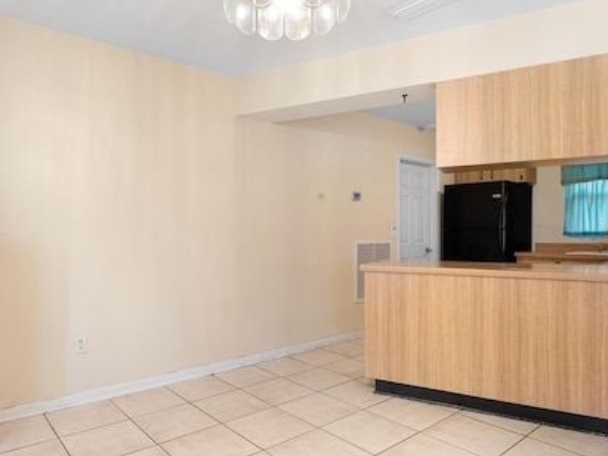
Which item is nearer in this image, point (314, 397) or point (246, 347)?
point (314, 397)

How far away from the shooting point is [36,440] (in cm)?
244

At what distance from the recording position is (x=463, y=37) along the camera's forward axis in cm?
308

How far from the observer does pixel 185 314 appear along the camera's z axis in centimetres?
365

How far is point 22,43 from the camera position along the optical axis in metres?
2.78

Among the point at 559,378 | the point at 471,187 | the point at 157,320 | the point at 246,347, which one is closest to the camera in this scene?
the point at 559,378

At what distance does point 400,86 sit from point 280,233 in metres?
1.83

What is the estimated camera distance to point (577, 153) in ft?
9.39

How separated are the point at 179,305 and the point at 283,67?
221 cm

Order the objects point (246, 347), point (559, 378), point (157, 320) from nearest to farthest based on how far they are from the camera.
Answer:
1. point (559, 378)
2. point (157, 320)
3. point (246, 347)

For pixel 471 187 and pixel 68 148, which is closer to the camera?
pixel 68 148

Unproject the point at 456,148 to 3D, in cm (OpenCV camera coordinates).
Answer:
(106, -56, 322)

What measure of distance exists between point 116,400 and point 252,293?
5.01 feet

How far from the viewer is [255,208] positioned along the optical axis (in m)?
4.19

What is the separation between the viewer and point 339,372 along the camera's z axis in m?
3.86

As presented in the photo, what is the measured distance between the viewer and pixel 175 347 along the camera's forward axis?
11.7ft

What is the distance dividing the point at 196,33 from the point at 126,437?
2.68 meters

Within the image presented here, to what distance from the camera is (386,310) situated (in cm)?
332

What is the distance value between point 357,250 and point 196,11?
10.6 ft

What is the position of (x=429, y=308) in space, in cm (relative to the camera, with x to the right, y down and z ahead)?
(88, 57, 317)

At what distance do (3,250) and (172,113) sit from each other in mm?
1654

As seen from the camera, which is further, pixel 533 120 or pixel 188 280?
pixel 188 280

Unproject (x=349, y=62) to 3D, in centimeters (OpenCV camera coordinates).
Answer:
(34, -127, 345)
